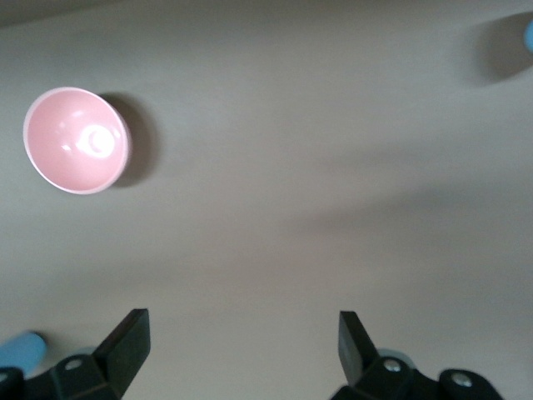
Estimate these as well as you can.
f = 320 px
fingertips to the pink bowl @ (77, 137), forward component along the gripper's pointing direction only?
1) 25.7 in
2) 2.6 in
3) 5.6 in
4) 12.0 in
4
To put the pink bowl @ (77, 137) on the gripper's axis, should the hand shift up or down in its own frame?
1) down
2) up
2
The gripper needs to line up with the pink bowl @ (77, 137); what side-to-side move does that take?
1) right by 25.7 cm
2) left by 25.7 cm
2
